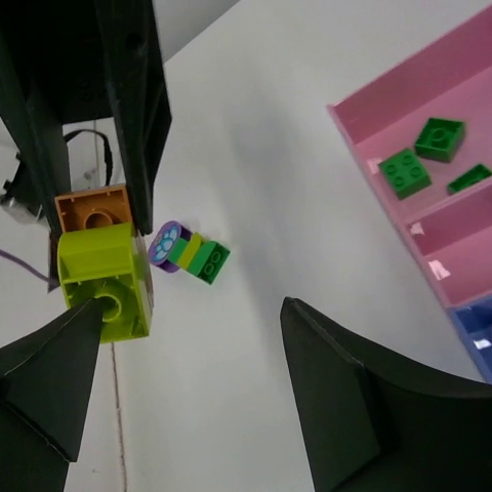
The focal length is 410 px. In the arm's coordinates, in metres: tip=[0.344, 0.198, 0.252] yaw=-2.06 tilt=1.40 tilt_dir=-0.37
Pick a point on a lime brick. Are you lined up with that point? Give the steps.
Lime brick: pixel (104, 278)
Spot straight below the gripper: (366, 401)
Error right in the image ~ -0.040 m
Error up in the image ~ 0.020 m
Image right, in the arm's axes = (cos(yaw), sin(yaw)) = (cos(-2.06), sin(-2.06)) = (-0.470, -0.883)
Image up, in the arm's axes = (-sin(yaw), cos(yaw)) = (0.883, -0.470)
Move = error right * image right + error up * image up = -0.040 * (-0.470, -0.883) + 0.020 * (0.883, -0.470) = (0.036, 0.026) m
New position = tip + move = (0.344, 0.198) + (0.036, 0.026) = (0.380, 0.224) m
Distance to move = sqrt(0.036**2 + 0.026**2) = 0.044 m
Lined up (within 0.02 m)? 0.044 >= 0.02, so no
